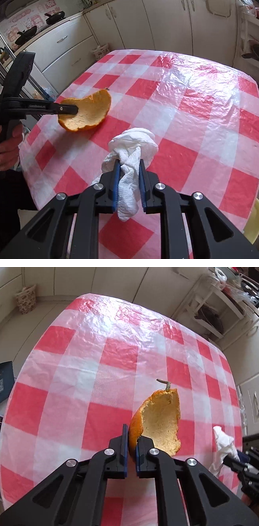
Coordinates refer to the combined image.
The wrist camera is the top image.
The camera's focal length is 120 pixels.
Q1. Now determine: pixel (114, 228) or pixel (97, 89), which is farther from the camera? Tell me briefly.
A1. I think pixel (97, 89).

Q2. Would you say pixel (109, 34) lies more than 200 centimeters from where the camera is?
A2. No

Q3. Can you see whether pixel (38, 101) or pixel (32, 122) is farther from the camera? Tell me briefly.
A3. The more distant is pixel (32, 122).

